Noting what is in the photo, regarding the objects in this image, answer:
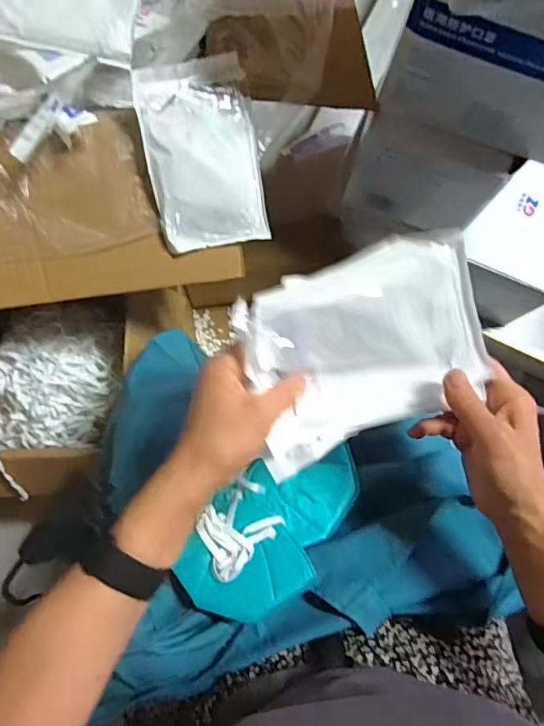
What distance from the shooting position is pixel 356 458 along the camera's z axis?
20.66 inches

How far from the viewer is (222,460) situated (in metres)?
0.36

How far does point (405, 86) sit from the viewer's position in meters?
0.61

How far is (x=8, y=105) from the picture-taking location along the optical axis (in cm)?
51.4

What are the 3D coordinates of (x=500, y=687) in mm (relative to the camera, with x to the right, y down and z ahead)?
(219, 313, 488)

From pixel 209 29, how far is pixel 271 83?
0.10 metres

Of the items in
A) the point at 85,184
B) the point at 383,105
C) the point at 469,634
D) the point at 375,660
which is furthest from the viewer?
the point at 383,105

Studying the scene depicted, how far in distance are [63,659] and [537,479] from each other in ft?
1.14

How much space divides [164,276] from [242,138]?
180 mm

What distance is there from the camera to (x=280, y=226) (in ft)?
2.88

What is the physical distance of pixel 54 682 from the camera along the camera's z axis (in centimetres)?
30.4

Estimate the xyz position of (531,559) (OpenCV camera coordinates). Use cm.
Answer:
(19.1, 14.6, 37.8)

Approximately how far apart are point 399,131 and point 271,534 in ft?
1.73

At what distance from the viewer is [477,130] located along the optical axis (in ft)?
2.12

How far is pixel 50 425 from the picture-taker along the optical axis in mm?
759

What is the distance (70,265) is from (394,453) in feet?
1.40

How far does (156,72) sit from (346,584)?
54.6 cm

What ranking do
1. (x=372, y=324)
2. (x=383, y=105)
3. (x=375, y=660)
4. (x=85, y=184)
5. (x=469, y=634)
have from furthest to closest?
(x=383, y=105) > (x=85, y=184) > (x=469, y=634) > (x=375, y=660) > (x=372, y=324)

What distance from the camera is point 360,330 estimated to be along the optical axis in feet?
1.29

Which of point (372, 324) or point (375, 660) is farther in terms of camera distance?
point (375, 660)

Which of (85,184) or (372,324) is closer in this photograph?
(372,324)

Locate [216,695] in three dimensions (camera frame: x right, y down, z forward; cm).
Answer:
(-4.9, 29.1, 43.3)
